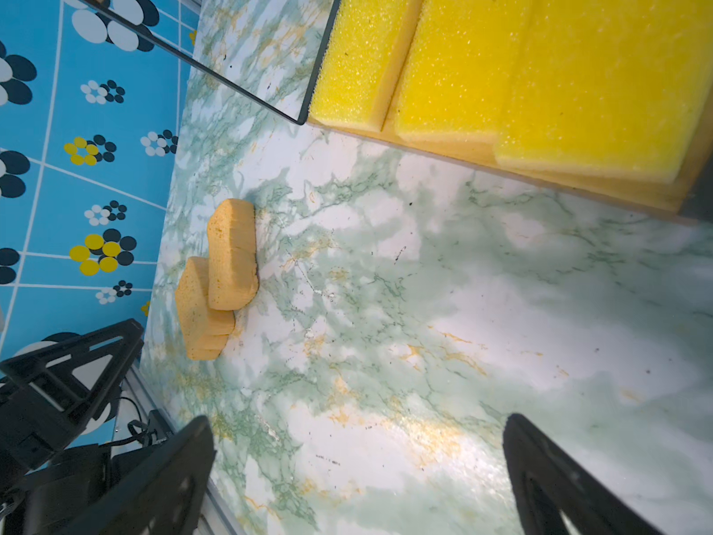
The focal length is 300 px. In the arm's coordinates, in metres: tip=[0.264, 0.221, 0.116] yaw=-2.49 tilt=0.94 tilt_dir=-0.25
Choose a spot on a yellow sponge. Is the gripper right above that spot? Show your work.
Yellow sponge: pixel (620, 63)
Going straight down, the gripper lands at: (472, 384)
Error right in the picture ≈ 0.084 m
Error up in the picture ≈ 0.126 m
Picture right, in the arm's axes = (cos(yaw), sin(yaw)) = (cos(-2.49), sin(-2.49)) = (-0.795, -0.606)
Picture up, in the arm's axes = (-sin(yaw), cos(yaw)) = (0.606, -0.795)
Move = error right × picture right + error up × picture up = 0.084 × (-0.795, -0.606) + 0.126 × (0.606, -0.795) = (0.010, -0.151) m
Target = tip + move = (0.264, 0.221) + (0.010, -0.151) = (0.274, 0.070) m
Distance to move = √(0.010² + (-0.151)²) = 0.151 m
Lined up (within 0.02 m)? 0.151 ≥ 0.02, so no
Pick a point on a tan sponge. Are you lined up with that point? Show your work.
Tan sponge: pixel (233, 281)
Going straight down, the gripper lands at: (472, 384)
Error right in the picture ≈ -0.229 m
Error up in the picture ≈ 0.077 m
Picture right, in the arm's axes = (cos(yaw), sin(yaw)) = (cos(-2.49), sin(-2.49)) = (-0.795, -0.606)
Picture up, in the arm's axes = (-sin(yaw), cos(yaw)) = (0.606, -0.795)
Move = error right × picture right + error up × picture up = -0.229 × (-0.795, -0.606) + 0.077 × (0.606, -0.795) = (0.229, 0.078) m
Target = tip + move = (0.264, 0.221) + (0.229, 0.078) = (0.493, 0.299) m
Distance to move = √(0.229² + 0.078²) = 0.242 m
Lined up (within 0.02 m)? 0.242 ≥ 0.02, so no
